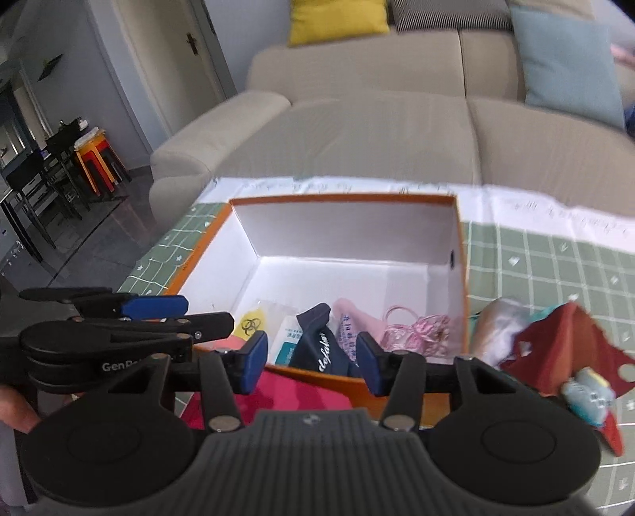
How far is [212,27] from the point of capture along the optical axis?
1.936 meters

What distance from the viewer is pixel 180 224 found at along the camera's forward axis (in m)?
0.611

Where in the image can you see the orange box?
(458, 254)

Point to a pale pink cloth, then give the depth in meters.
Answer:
(353, 322), 0.300 meters

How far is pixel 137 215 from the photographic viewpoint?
5.610 feet

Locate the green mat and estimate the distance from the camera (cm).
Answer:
(556, 262), 31.6 cm

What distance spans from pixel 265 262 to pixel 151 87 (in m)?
2.352

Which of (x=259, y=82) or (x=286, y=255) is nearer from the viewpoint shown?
(x=286, y=255)

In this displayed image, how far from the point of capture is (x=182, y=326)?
15.2cm

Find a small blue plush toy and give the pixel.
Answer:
(587,391)

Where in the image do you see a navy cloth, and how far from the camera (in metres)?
(318, 345), 0.253 metres

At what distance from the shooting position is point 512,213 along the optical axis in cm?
39.8

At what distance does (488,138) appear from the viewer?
57.1 cm

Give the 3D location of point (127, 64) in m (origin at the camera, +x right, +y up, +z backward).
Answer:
(-1.420, 1.558, -1.535)

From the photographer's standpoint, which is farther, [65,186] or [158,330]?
[65,186]

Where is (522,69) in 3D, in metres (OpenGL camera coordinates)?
(0.719, 0.682, -0.656)

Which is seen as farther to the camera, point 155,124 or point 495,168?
point 155,124

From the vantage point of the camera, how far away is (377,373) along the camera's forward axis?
10.3 centimetres

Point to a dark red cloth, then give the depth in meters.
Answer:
[564,341], 0.198 meters

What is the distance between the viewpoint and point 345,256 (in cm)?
40.2

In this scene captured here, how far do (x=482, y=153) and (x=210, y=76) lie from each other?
2.790 meters

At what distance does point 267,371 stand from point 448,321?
0.613 ft

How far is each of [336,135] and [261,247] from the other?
1.476 ft
